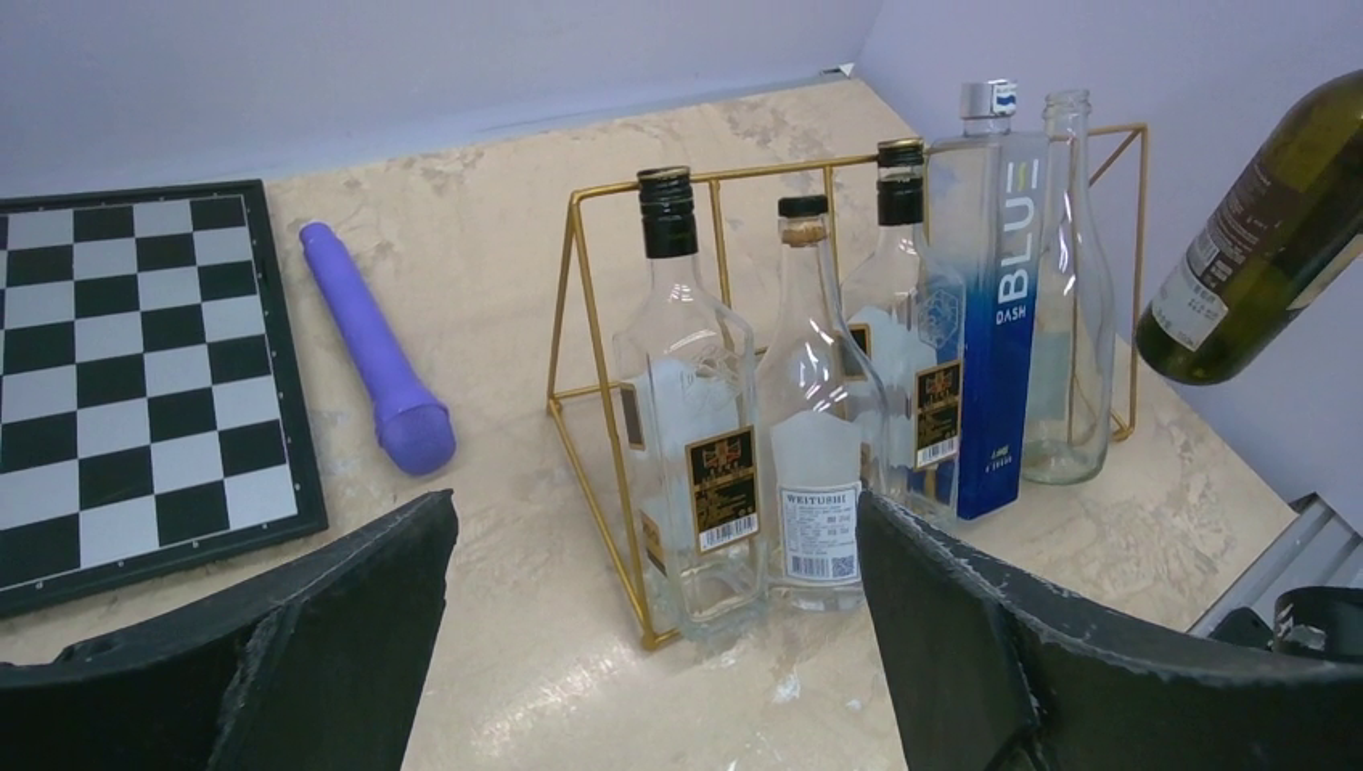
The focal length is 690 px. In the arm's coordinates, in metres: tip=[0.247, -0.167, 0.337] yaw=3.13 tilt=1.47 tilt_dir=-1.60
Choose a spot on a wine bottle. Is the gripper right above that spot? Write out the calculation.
Wine bottle: pixel (1270, 225)
Spot straight below the gripper: (548, 748)
Offset right in the image ~ 0.362 m
Offset up in the image ~ 0.240 m
Image right, in the arm's axes = (cos(yaw), sin(yaw)) = (cos(3.13), sin(3.13)) = (-1.000, 0.012)
Image up, in the arm's axes = (-sin(yaw), cos(yaw)) = (-0.012, -1.000)
Move = offset right * image right + offset up * image up = 0.362 * (-1.000, 0.012) + 0.240 * (-0.012, -1.000) = (-0.365, -0.236) m
Target = tip + move = (0.247, -0.167) + (-0.365, -0.236) = (-0.118, -0.403) m
Distance to move = sqrt((-0.365)**2 + (-0.236)**2) = 0.435 m
Lined up (within 0.02 m)? 0.435 >= 0.02, so no
